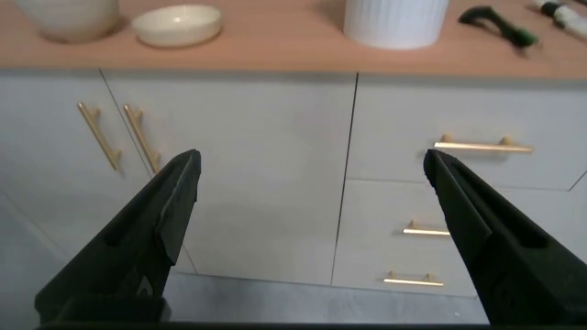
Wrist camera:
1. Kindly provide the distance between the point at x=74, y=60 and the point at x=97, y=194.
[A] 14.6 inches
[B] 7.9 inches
A
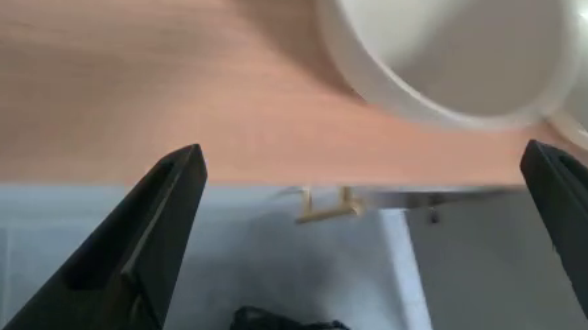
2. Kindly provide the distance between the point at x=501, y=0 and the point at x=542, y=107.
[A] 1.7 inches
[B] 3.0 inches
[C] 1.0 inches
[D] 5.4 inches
B
